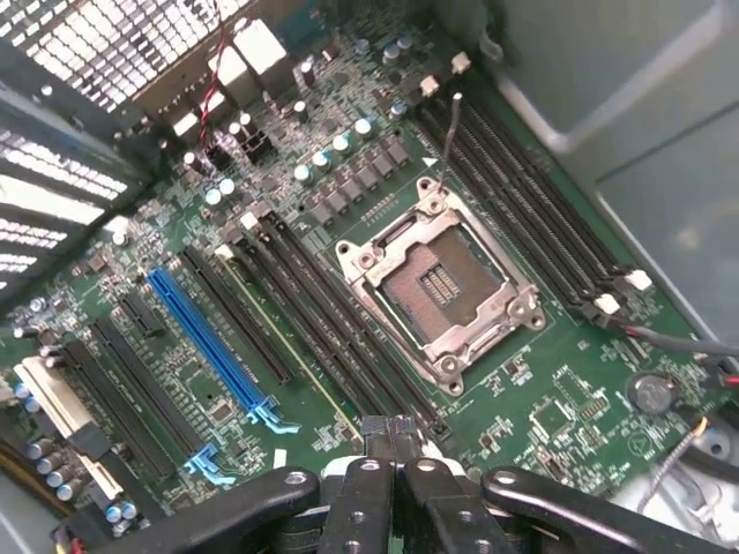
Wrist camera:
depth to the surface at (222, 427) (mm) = 244
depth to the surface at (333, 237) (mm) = 247
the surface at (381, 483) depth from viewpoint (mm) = 101
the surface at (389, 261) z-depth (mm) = 239
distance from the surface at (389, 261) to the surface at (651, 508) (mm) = 202
